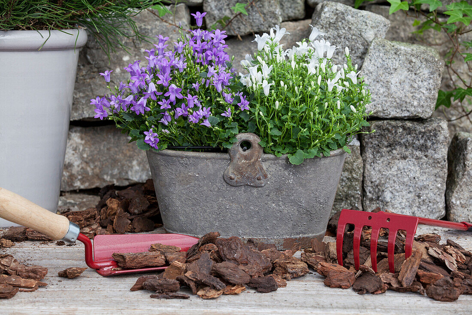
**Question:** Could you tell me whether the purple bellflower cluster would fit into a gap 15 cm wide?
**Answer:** No

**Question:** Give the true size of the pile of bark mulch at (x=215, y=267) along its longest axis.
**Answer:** 22.8 cm

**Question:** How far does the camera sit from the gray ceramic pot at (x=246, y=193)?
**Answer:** 89.5 cm

